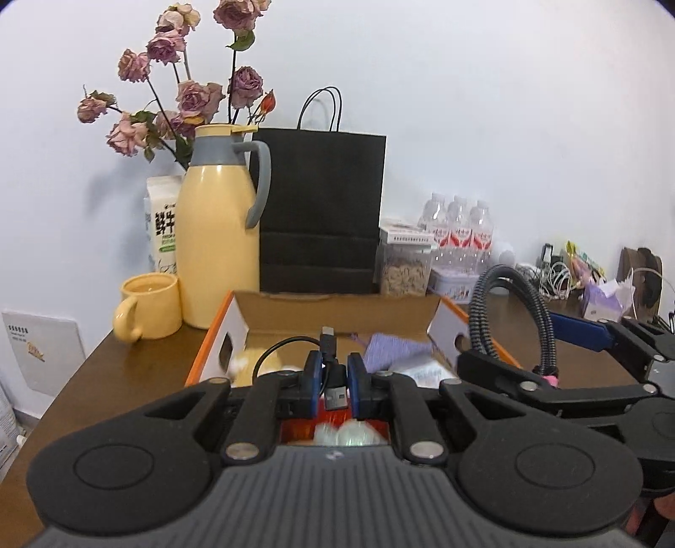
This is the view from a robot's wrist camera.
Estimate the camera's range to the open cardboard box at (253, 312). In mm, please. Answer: Roughly 450 mm.
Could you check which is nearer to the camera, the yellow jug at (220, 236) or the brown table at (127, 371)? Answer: Closer: the brown table
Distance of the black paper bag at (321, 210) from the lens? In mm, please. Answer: Roughly 581 mm.
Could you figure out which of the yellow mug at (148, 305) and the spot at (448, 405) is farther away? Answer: That would be the yellow mug at (148, 305).
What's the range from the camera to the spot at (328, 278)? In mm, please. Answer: It's about 615 mm away.
